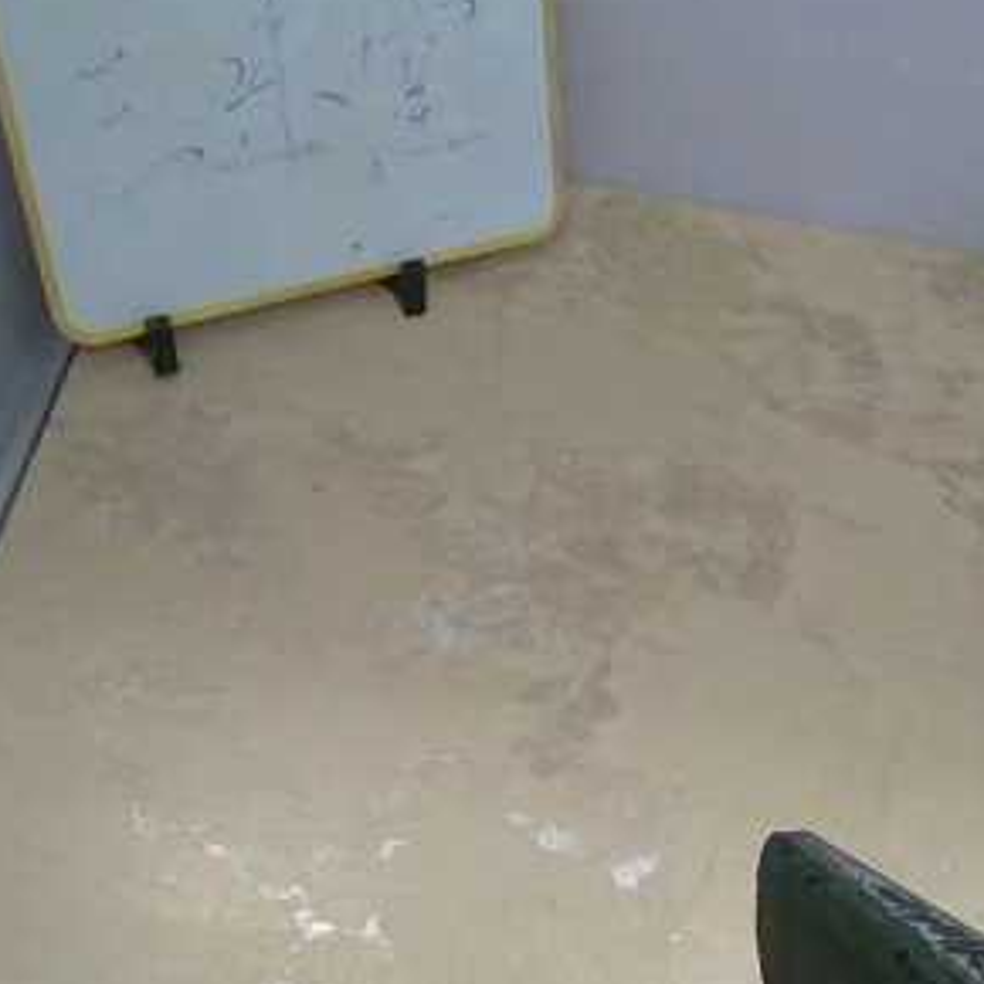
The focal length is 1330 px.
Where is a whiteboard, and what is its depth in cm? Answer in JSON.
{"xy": [269, 83], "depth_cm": 66.9}
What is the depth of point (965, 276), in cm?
81.0
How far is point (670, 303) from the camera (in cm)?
77.4
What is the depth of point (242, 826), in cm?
57.9
